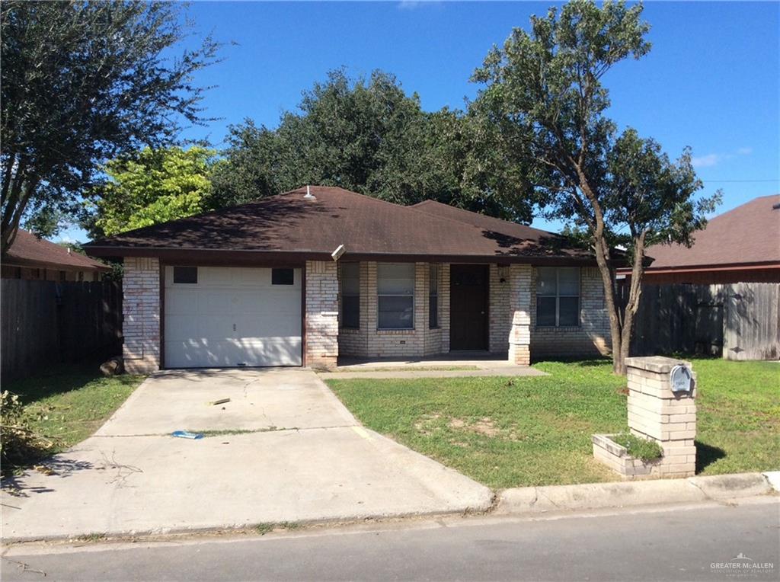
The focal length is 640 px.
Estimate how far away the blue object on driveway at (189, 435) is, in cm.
772.3
